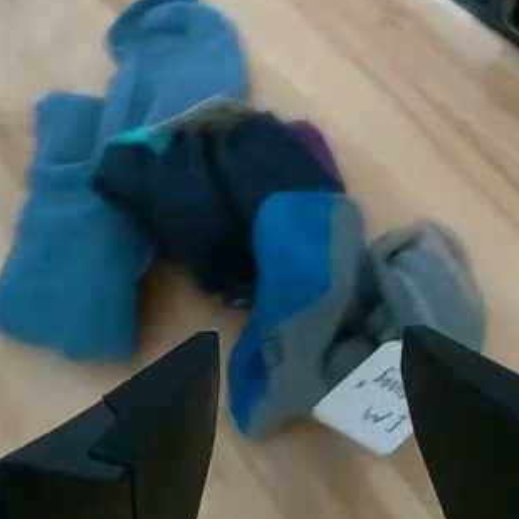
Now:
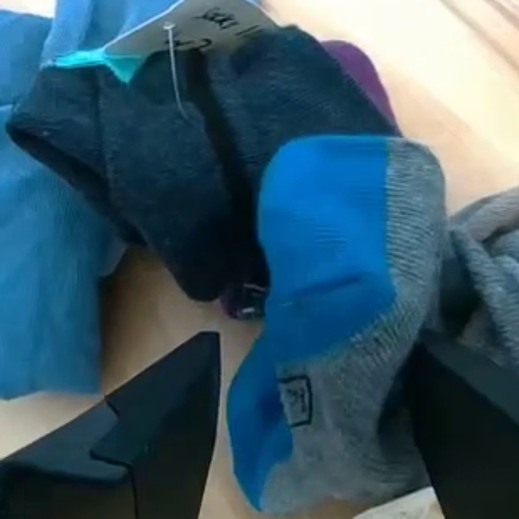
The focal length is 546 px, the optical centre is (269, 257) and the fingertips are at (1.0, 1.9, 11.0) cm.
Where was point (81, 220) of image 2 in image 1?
[125, 241]
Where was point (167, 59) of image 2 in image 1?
[187, 139]
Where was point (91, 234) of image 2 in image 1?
[131, 250]
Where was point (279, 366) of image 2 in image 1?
[263, 331]
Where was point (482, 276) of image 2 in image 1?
[383, 279]
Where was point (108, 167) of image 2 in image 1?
[153, 209]
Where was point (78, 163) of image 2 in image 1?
[134, 207]
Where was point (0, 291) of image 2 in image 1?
[69, 289]
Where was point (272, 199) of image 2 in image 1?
[261, 231]
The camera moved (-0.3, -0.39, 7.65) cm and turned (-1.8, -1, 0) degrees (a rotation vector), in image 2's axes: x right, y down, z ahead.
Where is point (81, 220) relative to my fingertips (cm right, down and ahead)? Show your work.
Match in image 1: (125, 241)
Lens distortion: small
Corrected for the turn = (125, 241) rotated by (1.8, 1, 0) degrees = (135, 224)
Parallax in x = 135 - 81 = 54 px
Pixels from centre = 135 - 269 = -134 px
Depth = (focal length * move right - pixels from centre * move ahead) / parallax = (546 * (-0.3) - (-134) * 7.65) / 54 = (-163.8 - (-1025.1)) / 54 = 861.3 / 54 = 15.9 cm
Right of the camera = (x - centre x) * depth / focal length = (81 - 269) * 15.9 / 546 = -5.5 cm
Down from the camera = (y - centre y) * depth / focal length = (220 - 257) * 15.9 / 546 = -1.1 cm
Offset = (right, down, depth) - fingertips = (-5.5, -1.1, 15.9) - (1.0, 1.9, 11.0) = (-6.5, -3.0, 4.9) cm
Between the fingers? no
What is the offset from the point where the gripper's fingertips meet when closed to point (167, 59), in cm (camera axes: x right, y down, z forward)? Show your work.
Match in image 1: (187, 139)
Lens distortion: small
Corrected for the turn = (187, 139) rotated by (1.8, 1, 0) degrees = (196, 121)
Parallax in y = 121 - 59 = 62 px
Pixels from centre = 121 - 257 = -136 px
Depth = (focal length * move down - pixels from centre * move ahead) / parallax = (546 * (-0.39) - (-136) * 7.65) / 62 = (-212.94 - (-1040.4)) / 62 = 827.46 / 62 = 13.3 cm
Right of the camera = (x - centre x) * depth / focal length = (167 - 269) * 13.3 / 546 = -2.5 cm
Down from the camera = (y - centre y) * depth / focal length = (59 - 257) * 13.3 / 546 = -4.8 cm
Offset = (right, down, depth) - fingertips = (-2.5, -4.8, 13.3) - (1.0, 1.9, 11.0) = (-3.5, -6.7, 2.3) cm
Between the fingers? no
